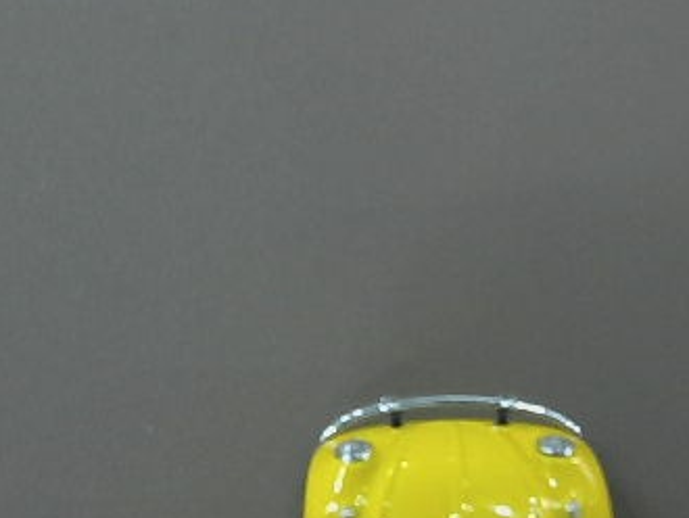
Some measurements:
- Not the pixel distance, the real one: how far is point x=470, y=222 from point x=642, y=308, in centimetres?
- 3.5 centimetres
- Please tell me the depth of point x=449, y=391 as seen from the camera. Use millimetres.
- 171 millimetres
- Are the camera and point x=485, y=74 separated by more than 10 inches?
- nope
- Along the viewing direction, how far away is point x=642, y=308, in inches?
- 6.9 inches
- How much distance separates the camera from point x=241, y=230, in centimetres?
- 17.4 centimetres
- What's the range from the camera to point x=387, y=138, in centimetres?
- 17.8 centimetres
